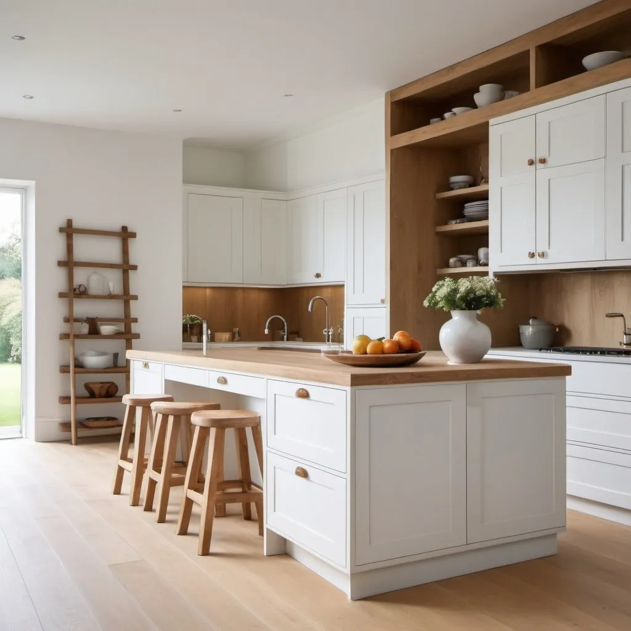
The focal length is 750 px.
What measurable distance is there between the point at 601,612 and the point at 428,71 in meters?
3.86

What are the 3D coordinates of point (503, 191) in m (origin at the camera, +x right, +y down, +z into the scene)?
(1.22, -0.80, 4.85)

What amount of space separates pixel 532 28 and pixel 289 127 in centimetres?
291

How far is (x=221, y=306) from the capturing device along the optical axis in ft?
25.3

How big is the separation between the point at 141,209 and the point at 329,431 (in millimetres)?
4686

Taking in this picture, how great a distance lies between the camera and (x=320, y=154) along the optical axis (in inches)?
275

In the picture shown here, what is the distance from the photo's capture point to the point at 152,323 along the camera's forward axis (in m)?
6.99

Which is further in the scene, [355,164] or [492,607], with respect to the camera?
[355,164]

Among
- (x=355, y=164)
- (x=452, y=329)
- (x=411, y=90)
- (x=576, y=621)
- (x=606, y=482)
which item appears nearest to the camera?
(x=576, y=621)

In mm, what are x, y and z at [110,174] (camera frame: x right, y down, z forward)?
(-1872, -1287, 6809)

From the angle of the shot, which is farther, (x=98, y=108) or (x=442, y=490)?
(x=98, y=108)

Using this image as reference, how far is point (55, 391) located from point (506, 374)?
15.5 feet

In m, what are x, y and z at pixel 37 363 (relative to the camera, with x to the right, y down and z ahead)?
(-2.41, 0.41, 6.46)

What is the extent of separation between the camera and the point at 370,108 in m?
6.21

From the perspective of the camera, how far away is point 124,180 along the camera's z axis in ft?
22.5

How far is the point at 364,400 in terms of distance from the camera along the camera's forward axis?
2.70 m

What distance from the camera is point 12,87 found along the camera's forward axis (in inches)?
220

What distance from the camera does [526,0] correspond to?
4.08m

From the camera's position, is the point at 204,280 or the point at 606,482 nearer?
the point at 606,482

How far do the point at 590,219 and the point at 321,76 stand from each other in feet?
7.32

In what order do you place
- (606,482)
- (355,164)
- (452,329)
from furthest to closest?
(355,164) → (606,482) → (452,329)

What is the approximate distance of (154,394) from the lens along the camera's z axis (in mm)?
4527

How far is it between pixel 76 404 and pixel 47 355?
51cm
